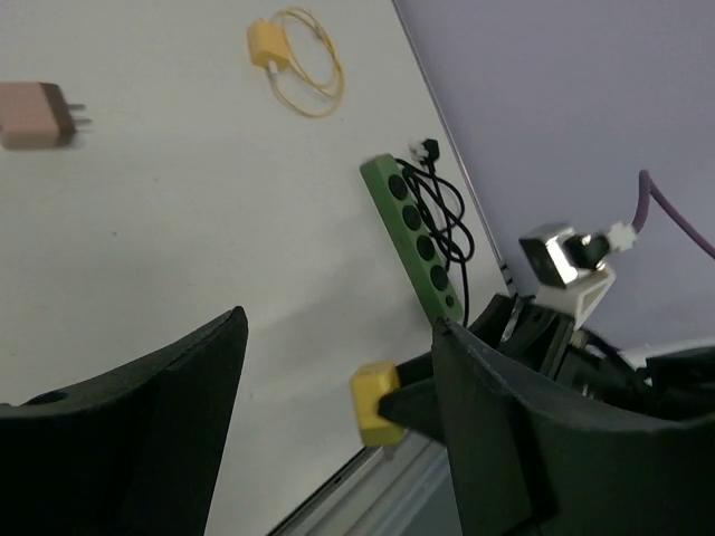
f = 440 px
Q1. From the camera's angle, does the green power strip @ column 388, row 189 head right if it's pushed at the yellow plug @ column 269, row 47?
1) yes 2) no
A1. 2)

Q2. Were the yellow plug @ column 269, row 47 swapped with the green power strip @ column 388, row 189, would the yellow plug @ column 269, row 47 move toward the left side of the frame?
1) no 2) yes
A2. 1)

